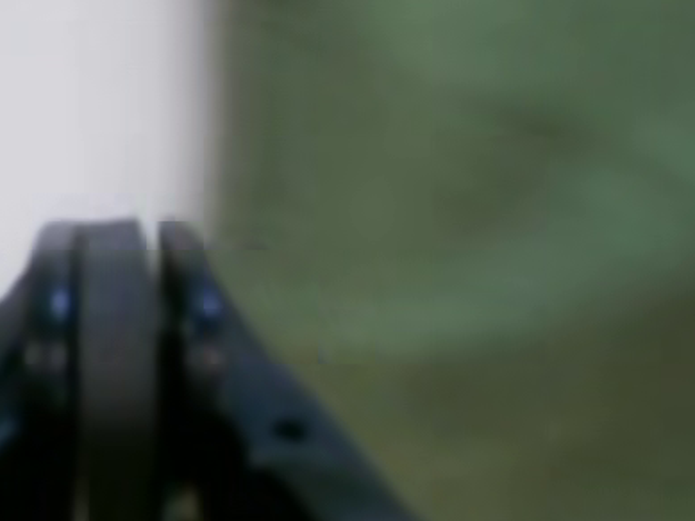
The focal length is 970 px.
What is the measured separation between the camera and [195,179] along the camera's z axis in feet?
0.54

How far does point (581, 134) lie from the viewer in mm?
183

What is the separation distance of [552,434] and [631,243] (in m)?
0.04

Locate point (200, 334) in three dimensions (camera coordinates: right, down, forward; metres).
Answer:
(-0.014, 0.007, 0.094)

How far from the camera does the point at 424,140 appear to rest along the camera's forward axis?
176 millimetres

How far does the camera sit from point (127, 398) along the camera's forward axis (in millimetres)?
91

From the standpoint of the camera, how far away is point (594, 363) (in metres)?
0.17

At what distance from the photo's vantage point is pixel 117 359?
3.66 inches

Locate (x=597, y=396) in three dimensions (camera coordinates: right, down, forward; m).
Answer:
(0.039, 0.023, 0.172)

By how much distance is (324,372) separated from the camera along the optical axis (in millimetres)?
163

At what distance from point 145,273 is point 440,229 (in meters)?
0.08

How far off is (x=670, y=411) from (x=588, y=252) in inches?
1.15

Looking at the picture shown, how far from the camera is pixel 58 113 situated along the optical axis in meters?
0.16

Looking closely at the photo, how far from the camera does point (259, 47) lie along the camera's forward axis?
17.1 cm

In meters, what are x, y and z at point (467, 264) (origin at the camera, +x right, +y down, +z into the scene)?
(0.018, 0.001, 0.172)
